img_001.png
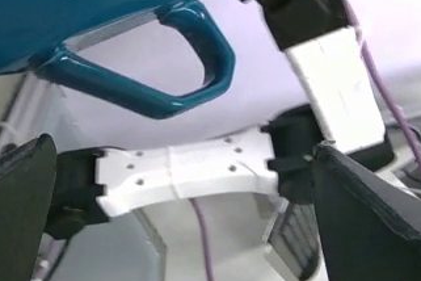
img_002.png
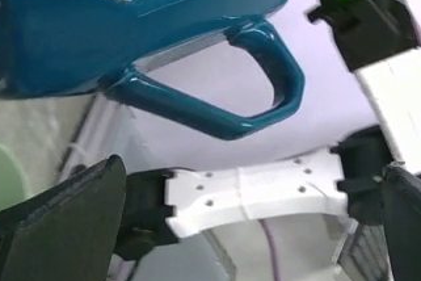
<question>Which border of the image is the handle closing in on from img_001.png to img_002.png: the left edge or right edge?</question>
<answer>Right edge.</answer>
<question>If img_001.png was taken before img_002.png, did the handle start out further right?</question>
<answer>No.</answer>
